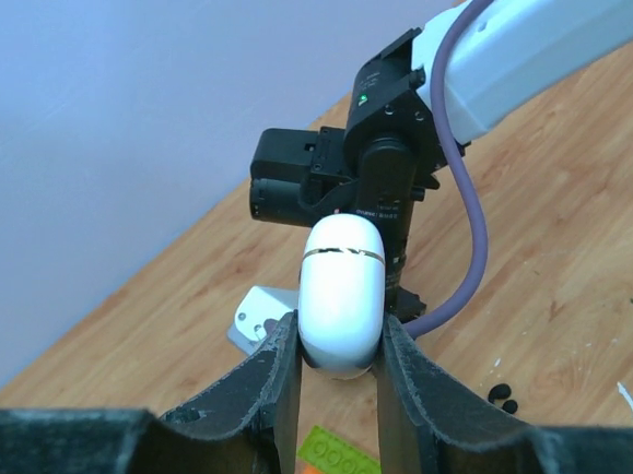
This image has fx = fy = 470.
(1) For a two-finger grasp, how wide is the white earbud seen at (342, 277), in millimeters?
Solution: Maybe 22 millimeters.
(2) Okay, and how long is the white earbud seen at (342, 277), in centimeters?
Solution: I'd put the white earbud seen at (342, 277) at 4.2 centimeters.
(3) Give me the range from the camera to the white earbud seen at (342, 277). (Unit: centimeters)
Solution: Looks like 11.6 centimeters.
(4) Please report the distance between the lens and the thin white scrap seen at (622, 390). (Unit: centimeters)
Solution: Somewhere near 38.3 centimeters.
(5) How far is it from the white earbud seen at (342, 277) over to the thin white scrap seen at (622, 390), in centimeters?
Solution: About 36.4 centimeters.
